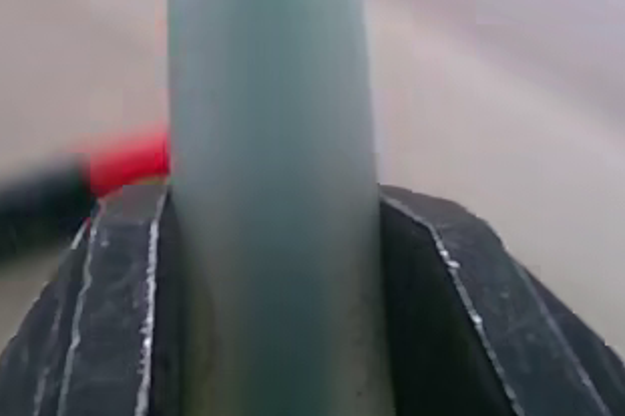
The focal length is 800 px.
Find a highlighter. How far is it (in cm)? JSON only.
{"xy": [268, 224], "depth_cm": 8.3}
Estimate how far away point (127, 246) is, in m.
0.077
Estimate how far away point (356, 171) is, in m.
0.087
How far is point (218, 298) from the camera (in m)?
0.083
